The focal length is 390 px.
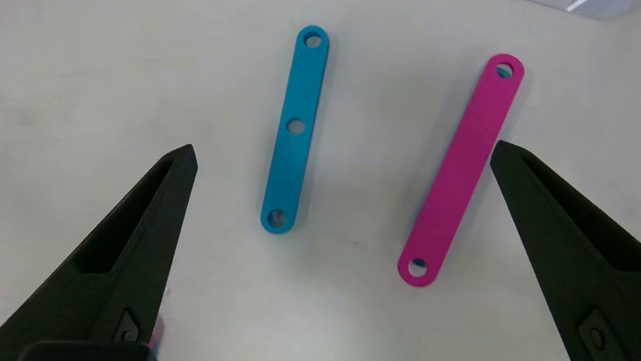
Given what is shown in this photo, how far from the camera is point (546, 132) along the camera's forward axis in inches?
8.30

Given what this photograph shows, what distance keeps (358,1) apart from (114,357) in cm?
21.8

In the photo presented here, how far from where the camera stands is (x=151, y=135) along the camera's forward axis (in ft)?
0.722

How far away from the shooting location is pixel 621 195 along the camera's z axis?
0.672 ft

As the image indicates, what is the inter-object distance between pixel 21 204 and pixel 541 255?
0.257 m

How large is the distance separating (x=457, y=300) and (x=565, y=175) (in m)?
0.088

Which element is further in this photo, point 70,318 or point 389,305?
point 389,305

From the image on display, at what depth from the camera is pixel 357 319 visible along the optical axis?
201mm

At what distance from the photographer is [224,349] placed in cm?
20.2

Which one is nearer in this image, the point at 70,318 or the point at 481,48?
the point at 70,318

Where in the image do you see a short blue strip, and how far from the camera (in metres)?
(295, 129), 0.214 metres

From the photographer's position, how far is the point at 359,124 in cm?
21.5

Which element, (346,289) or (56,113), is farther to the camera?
(56,113)

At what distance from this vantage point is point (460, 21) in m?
0.221

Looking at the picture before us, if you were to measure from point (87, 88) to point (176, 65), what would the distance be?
55mm

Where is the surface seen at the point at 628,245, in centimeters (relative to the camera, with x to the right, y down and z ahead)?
(6.5, 1.4, 8.3)

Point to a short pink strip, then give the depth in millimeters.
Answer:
(461,170), 197 millimeters

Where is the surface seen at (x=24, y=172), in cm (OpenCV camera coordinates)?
(-17.2, -0.5, 22.0)

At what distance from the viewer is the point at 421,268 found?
7.75 inches
